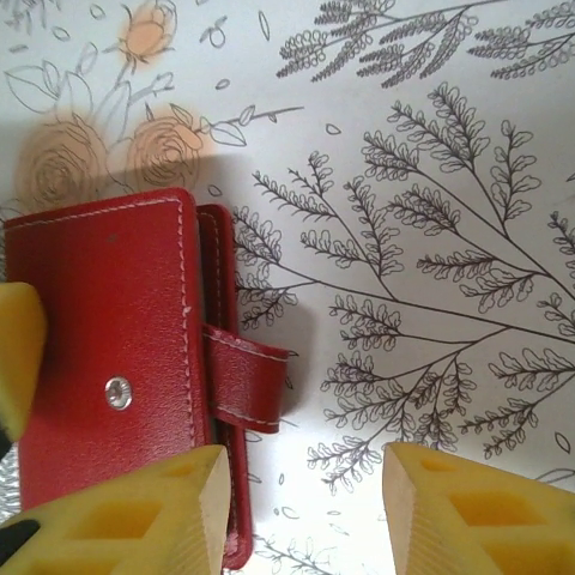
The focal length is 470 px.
Q: Please provide the x, y, z coordinates, in metres, of the metal snap stud in a frame centered at the closed fingertips of the gripper and aligned with the camera (x right, y down, z forward).
A: [-0.050, -0.008, 0.032]
